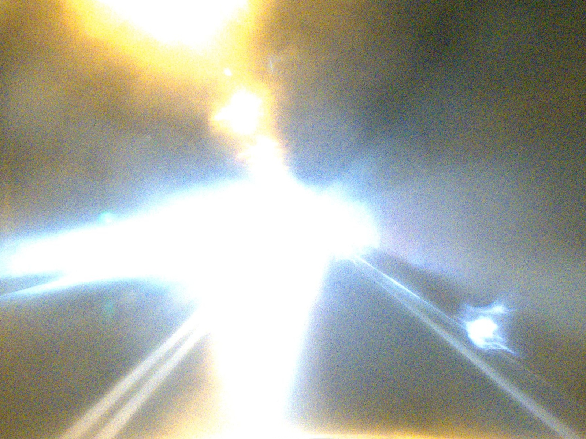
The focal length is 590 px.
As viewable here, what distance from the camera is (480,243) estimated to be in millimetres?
11811

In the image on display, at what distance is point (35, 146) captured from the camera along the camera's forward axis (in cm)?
1455

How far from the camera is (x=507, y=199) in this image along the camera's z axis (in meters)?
10.5

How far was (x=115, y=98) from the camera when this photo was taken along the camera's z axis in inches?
663

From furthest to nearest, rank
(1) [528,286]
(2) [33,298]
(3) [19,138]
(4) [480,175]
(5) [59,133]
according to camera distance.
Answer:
1. (5) [59,133]
2. (3) [19,138]
3. (4) [480,175]
4. (2) [33,298]
5. (1) [528,286]

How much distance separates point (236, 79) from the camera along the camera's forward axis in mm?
15202

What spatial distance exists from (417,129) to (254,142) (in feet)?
34.8

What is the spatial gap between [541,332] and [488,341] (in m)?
0.91

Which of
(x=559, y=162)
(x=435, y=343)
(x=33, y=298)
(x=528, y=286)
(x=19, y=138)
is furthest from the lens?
(x=19, y=138)

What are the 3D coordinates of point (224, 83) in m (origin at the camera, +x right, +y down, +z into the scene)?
(-1.74, -3.32, 15.16)

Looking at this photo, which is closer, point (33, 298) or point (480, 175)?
point (33, 298)

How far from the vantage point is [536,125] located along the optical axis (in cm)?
906

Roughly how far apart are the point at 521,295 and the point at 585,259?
201cm

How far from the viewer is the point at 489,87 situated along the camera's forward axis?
418 inches

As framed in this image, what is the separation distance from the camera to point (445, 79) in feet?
42.8

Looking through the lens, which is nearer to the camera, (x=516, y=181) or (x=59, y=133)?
(x=516, y=181)

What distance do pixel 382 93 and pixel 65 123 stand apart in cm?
881

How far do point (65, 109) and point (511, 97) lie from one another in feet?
37.9

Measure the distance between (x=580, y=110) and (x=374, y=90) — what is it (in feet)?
32.0

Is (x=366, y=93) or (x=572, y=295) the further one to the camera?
(x=366, y=93)

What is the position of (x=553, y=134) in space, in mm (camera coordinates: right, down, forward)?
(3827, -1194, 8527)

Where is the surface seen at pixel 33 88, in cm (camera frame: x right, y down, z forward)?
(-594, -285, 1378)

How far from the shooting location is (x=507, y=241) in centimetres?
1060
